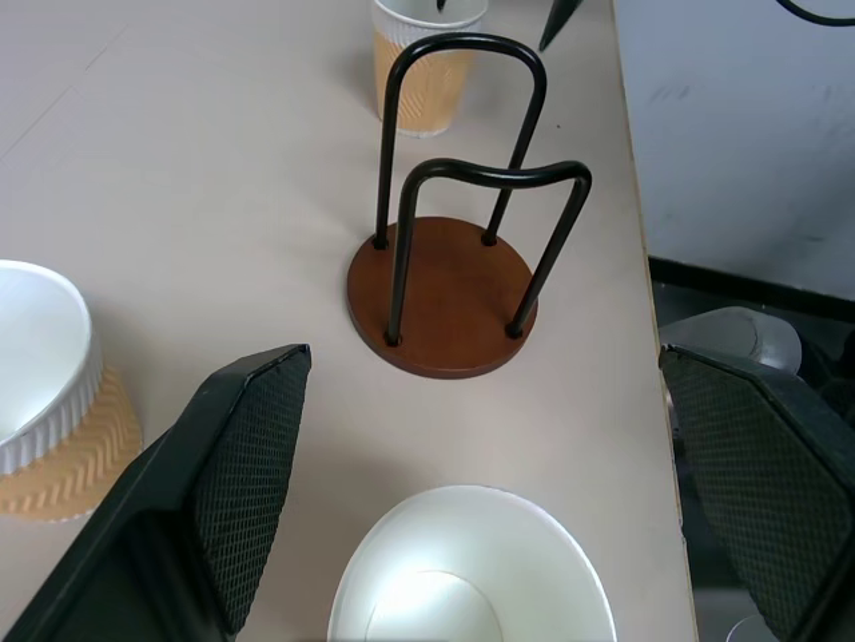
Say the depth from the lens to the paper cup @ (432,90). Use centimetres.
33.0 centimetres

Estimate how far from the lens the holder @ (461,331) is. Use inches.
10.7 inches

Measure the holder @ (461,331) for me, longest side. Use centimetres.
15.2 centimetres

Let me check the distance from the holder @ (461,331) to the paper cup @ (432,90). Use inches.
6.4 inches

